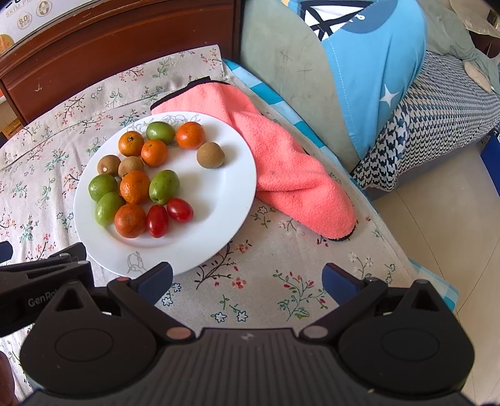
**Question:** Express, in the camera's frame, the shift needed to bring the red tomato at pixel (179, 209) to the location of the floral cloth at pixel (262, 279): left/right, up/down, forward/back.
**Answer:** Right by 0.07 meters; down by 0.06 meters; forward by 0.00 meters.

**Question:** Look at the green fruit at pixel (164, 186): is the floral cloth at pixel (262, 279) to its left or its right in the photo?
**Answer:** Right.

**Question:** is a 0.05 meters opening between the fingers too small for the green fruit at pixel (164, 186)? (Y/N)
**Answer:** N.

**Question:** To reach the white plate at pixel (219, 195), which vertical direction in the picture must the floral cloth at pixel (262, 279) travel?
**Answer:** Up.

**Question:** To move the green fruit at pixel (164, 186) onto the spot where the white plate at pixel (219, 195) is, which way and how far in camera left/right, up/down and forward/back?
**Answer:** Right by 0.05 meters; down by 0.01 meters; forward by 0.02 meters.

